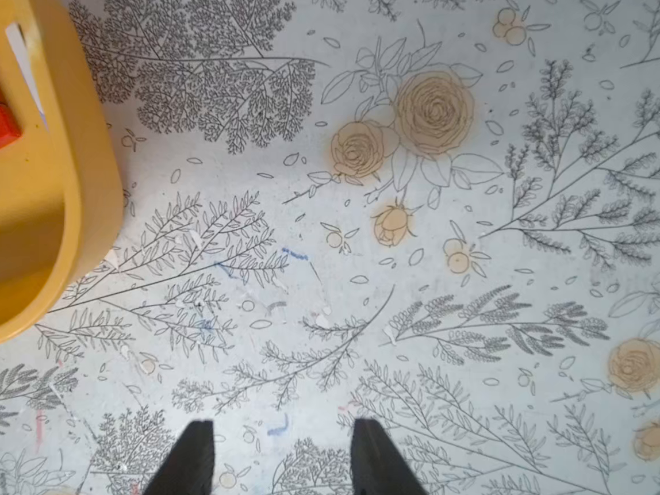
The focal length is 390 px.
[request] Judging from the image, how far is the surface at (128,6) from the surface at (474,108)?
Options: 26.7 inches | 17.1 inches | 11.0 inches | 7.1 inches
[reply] 7.1 inches
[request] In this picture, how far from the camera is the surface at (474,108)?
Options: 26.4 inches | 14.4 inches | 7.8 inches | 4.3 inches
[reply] 7.8 inches
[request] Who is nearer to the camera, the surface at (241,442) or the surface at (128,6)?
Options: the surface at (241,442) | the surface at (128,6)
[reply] the surface at (128,6)
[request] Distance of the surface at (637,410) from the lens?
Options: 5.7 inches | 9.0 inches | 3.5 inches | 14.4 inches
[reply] 9.0 inches
